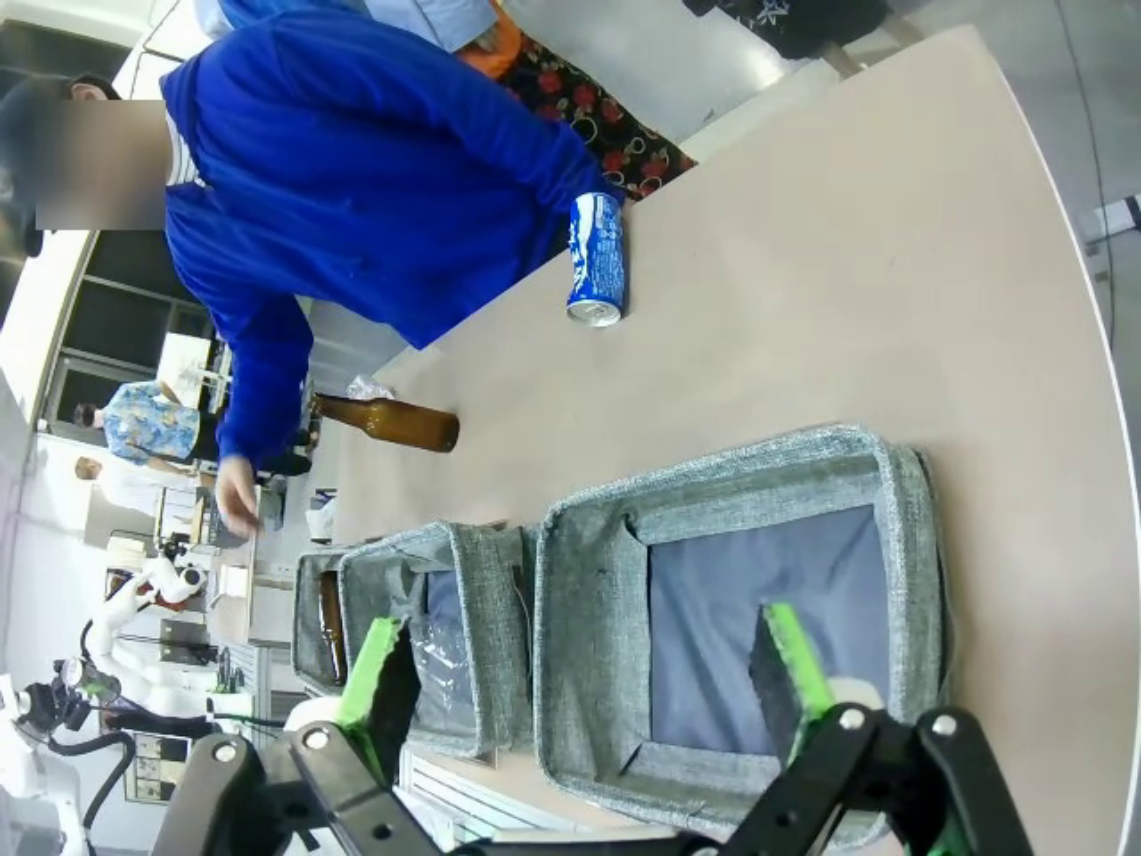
In real life, the blue can is about 134 mm long.
The blue can measures 51 mm across.
